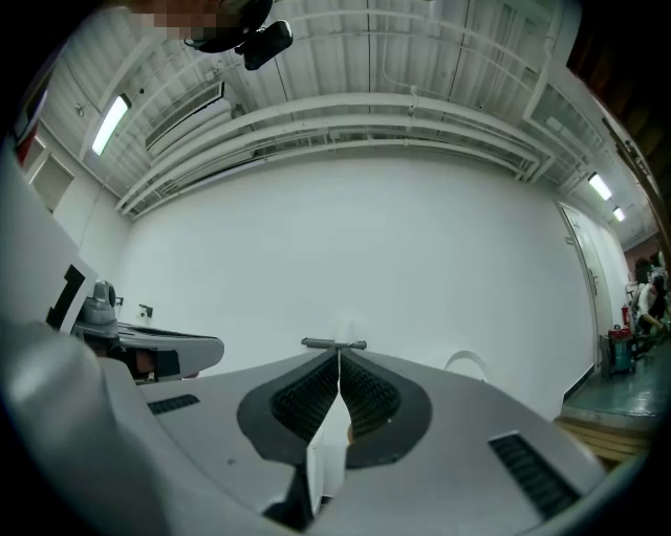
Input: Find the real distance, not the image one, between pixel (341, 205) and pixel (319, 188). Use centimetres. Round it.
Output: 26
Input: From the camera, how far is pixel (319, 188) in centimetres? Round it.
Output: 114
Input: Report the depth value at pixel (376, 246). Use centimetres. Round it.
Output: 91
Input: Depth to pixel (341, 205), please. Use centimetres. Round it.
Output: 105
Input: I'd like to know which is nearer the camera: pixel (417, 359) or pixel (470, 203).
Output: pixel (417, 359)
